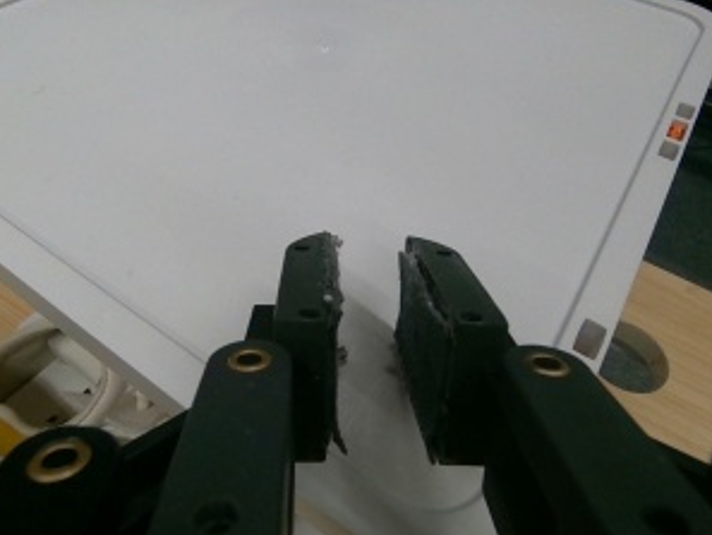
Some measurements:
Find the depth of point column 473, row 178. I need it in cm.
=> Roughly 15.1 centimetres from the viewpoint.
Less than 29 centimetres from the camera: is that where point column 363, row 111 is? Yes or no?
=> yes
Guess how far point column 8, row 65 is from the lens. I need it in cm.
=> The depth is 16.6 centimetres.
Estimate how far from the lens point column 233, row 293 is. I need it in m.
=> Maybe 0.119 metres.
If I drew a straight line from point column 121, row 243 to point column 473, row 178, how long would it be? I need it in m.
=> Straight line: 0.097 metres.
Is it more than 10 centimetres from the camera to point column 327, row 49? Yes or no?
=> yes
